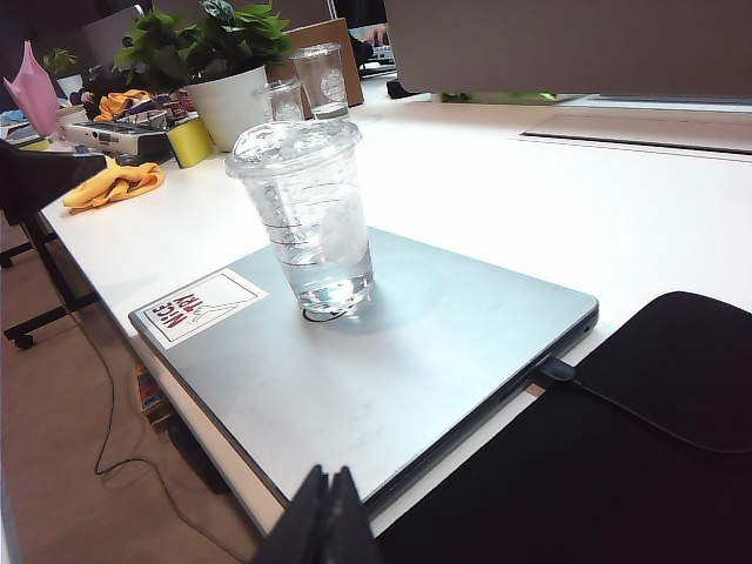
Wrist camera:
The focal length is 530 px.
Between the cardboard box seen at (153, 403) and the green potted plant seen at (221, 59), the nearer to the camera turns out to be the green potted plant.
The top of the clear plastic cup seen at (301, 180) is fifteen centimetres above the tabletop.
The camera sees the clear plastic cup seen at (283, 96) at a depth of ninety-two centimetres.
